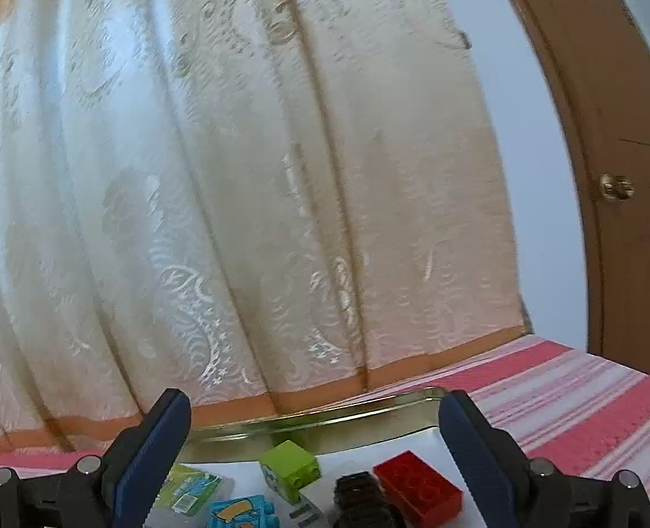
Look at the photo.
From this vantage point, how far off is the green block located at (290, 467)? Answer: The camera is 21.8 cm from the green block located at (290, 467).
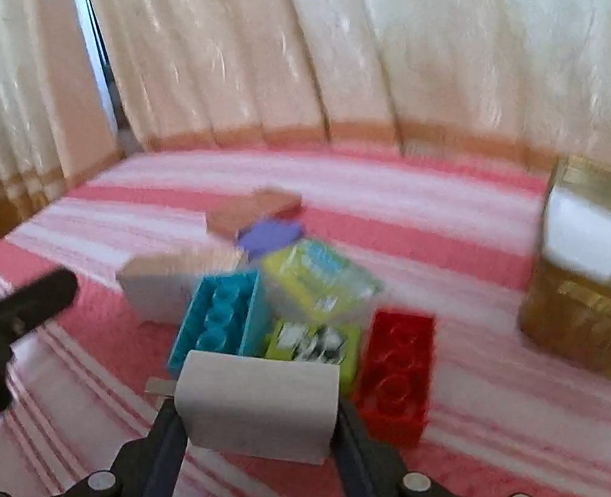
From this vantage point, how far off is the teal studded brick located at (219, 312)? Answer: The camera is 16.6 cm from the teal studded brick located at (219, 312).
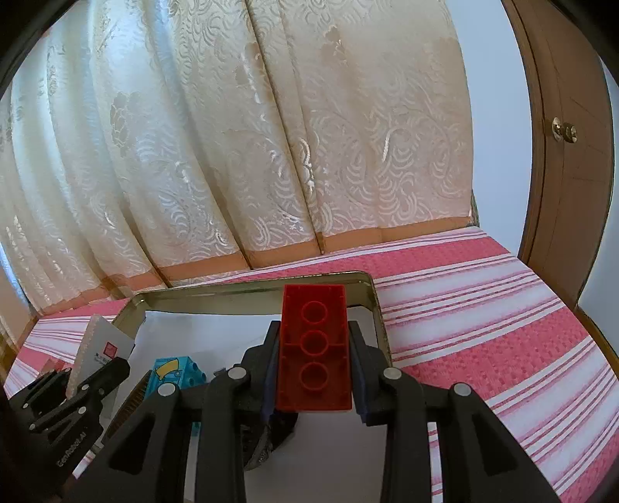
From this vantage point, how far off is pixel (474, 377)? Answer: The camera is 14.3 cm from pixel (474, 377).
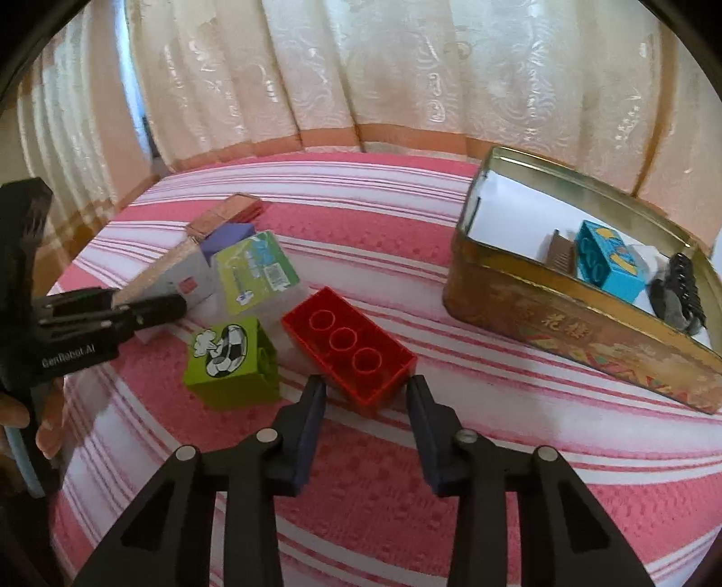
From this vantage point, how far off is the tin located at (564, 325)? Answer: The camera is 11.5 cm from the tin located at (564, 325).
